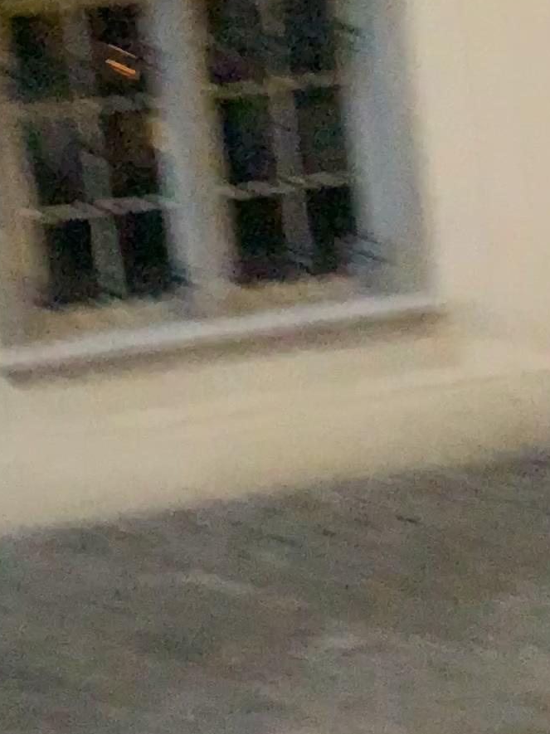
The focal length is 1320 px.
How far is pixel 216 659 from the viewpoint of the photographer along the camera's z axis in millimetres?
3505

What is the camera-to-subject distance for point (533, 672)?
3159 millimetres

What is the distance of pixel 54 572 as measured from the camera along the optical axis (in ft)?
15.2

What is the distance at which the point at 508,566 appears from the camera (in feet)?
13.2

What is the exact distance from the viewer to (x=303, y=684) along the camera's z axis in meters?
3.32

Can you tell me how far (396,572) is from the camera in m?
4.11
